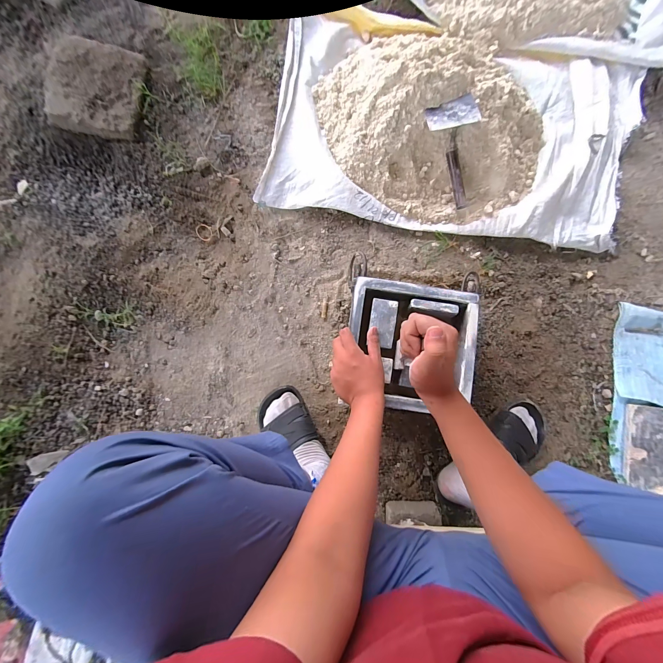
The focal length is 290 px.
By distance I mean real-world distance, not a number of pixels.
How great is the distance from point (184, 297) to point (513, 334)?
78.6 cm

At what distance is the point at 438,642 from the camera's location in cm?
20.9

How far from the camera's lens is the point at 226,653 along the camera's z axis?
0.666 ft

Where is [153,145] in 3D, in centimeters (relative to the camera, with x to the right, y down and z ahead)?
(-42.5, -44.4, 69.6)

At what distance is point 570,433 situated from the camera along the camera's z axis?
0.67 meters

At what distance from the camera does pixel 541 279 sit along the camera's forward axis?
701 millimetres

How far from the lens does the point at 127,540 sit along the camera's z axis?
0.22 m

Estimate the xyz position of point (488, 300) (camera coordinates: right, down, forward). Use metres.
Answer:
(0.375, -0.074, 0.697)

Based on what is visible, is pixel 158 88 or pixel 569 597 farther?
pixel 158 88

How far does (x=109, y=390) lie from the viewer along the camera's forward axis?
2.197ft

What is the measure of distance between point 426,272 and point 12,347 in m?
0.97

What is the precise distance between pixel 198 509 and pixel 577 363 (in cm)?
82.2

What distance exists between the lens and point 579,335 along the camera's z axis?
0.69 meters

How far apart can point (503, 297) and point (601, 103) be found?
517mm

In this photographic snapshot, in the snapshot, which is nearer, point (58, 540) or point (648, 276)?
point (58, 540)

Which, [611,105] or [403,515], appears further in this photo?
[611,105]

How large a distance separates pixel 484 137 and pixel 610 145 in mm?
330

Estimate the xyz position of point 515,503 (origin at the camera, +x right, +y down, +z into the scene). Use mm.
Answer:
(213, 198, 337)

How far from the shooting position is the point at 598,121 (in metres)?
0.69

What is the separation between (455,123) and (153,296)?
30.43 inches

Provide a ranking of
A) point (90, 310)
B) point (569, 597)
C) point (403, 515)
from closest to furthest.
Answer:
1. point (569, 597)
2. point (403, 515)
3. point (90, 310)

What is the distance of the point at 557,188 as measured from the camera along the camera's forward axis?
0.66 m

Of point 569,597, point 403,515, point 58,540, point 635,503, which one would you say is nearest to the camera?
point 58,540
